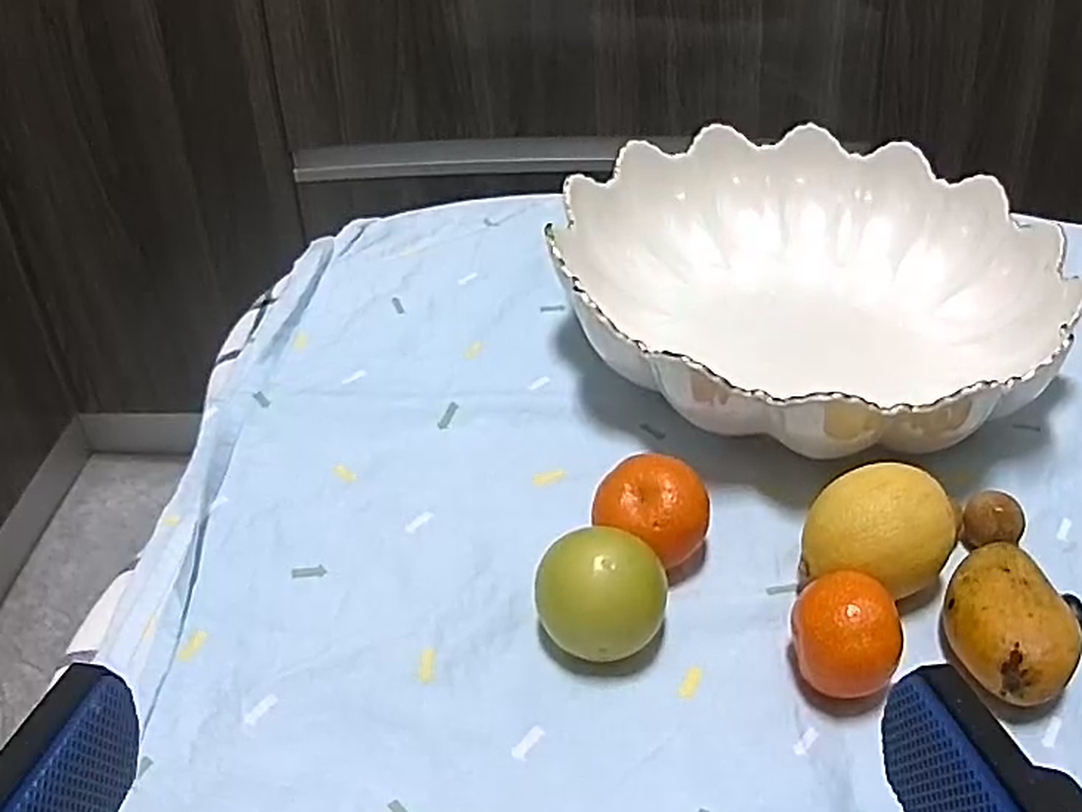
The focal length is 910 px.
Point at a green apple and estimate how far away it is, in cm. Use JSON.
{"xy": [597, 584], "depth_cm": 30.2}
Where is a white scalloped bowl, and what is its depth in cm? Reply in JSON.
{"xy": [803, 292], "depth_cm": 51.0}
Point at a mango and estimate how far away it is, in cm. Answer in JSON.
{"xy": [1008, 632], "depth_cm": 27.4}
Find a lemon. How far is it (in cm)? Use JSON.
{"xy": [886, 525], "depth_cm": 30.7}
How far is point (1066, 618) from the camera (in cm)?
27.3
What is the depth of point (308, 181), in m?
0.892
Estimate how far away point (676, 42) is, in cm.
77.2
